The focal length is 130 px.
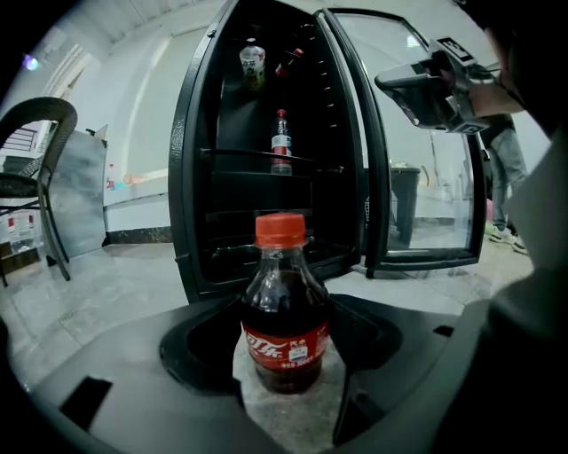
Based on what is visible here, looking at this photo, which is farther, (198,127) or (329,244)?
(329,244)

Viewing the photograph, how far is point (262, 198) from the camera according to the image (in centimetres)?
36.9

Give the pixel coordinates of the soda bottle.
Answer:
(285, 301)

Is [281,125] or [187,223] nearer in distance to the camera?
[187,223]

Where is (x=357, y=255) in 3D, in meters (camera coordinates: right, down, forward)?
(0.186, 0.071, 0.311)

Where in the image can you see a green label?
[252, 63]

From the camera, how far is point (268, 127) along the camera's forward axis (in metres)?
0.47

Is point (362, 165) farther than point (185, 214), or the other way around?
point (362, 165)

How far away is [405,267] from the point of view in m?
0.24

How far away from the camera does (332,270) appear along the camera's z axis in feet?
0.95

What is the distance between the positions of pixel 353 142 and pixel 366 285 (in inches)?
13.19

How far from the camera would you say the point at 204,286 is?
0.16 meters

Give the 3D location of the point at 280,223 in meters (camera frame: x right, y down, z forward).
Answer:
(-0.003, -0.004, 0.094)

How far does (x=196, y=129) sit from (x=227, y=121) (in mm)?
391

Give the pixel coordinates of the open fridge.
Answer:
(200, 176)

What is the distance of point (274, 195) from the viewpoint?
0.38 metres

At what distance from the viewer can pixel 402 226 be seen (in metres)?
0.34

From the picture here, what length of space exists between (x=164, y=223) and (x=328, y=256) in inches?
37.28

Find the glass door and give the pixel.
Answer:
(417, 176)

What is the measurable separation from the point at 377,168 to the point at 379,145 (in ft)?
0.17

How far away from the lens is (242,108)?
41.8 cm
